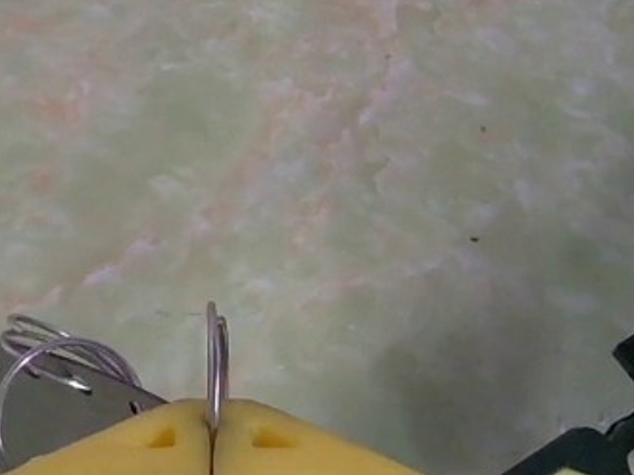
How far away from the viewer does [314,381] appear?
0.302 m

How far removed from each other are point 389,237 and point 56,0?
23.3 cm

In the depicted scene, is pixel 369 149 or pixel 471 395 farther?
pixel 369 149

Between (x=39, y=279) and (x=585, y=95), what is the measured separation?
0.345 metres

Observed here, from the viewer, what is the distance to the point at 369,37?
1.517ft

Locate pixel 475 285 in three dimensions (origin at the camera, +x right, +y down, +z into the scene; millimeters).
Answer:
(70, 21, 356)

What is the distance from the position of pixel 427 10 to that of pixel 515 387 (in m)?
0.272

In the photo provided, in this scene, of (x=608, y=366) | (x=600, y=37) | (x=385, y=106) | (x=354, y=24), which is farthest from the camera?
(x=600, y=37)

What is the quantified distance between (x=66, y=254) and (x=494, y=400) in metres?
0.182

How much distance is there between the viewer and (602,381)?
1.116 ft

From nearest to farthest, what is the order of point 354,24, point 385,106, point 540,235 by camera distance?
point 540,235 < point 385,106 < point 354,24

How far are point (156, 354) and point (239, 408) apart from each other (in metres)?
0.209

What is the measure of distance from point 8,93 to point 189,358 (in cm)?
16.9

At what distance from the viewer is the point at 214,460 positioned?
0.077 metres

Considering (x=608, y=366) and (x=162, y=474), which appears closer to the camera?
(x=162, y=474)

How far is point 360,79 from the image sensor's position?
0.433 m

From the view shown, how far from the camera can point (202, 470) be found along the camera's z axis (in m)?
0.075

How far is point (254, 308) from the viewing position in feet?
1.036

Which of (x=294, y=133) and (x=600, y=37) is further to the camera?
(x=600, y=37)

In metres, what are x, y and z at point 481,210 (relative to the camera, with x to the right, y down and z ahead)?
(0.080, -0.014, 0.388)

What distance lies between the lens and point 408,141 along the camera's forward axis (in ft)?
1.343

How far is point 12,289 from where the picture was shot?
0.951 feet

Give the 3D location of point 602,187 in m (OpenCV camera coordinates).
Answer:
(0.149, -0.028, 0.424)
